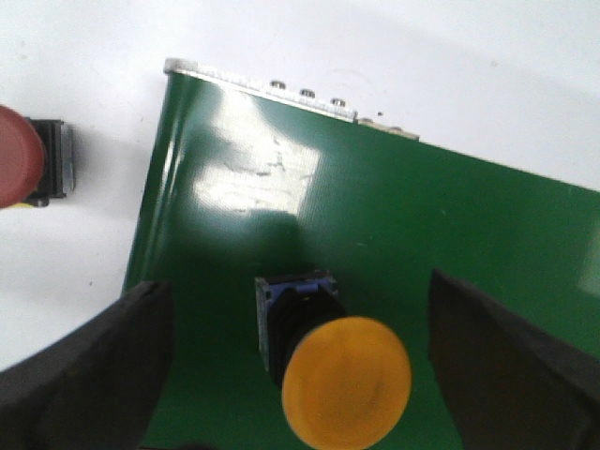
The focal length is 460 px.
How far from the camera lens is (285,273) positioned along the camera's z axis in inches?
7.87

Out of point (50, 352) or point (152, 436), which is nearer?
point (50, 352)

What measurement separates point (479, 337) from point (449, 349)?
16mm

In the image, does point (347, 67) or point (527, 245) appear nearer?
point (527, 245)

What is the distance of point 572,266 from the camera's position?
238 millimetres

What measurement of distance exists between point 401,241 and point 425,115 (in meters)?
0.108

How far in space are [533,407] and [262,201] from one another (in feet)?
0.443

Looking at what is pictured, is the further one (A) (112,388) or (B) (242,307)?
(B) (242,307)

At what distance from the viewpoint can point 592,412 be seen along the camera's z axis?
0.063 meters

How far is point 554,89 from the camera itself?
1.014ft

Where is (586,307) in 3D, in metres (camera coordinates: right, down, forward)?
(0.150, 0.054, 0.243)

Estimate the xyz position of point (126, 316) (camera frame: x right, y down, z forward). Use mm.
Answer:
(-35, 23, 94)

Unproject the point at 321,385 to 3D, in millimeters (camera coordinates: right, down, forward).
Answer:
(6, 54, 137)

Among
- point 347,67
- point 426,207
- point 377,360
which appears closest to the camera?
point 377,360

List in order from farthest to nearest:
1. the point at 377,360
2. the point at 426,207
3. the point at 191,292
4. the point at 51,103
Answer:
the point at 51,103, the point at 426,207, the point at 191,292, the point at 377,360

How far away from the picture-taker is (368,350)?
14.1 cm

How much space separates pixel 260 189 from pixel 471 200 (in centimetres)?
10.2

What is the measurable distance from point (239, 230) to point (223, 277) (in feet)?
0.068

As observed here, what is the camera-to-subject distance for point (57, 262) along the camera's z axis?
241 mm

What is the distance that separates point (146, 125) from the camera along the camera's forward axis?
0.807 feet

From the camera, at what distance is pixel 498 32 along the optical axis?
295 mm

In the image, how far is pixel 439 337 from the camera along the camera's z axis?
0.119 meters

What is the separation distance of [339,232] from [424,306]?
0.056m
